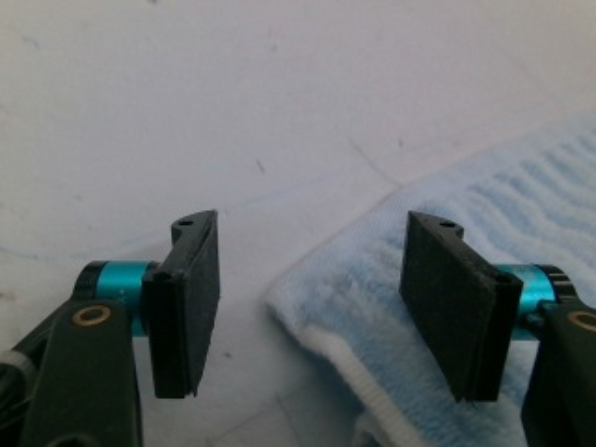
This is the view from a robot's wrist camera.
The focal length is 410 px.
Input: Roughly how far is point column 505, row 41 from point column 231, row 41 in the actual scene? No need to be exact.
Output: Looks like 0.18 m.
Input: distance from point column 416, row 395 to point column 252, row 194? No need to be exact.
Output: Best guess: 0.08 m.
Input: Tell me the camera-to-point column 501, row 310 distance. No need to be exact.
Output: Approximately 0.07 m.
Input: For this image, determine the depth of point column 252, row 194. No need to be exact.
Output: It's about 0.14 m away.
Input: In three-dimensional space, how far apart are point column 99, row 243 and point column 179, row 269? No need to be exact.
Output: The distance is about 0.05 m.
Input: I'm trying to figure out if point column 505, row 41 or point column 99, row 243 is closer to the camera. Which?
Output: Point column 99, row 243 is closer to the camera.
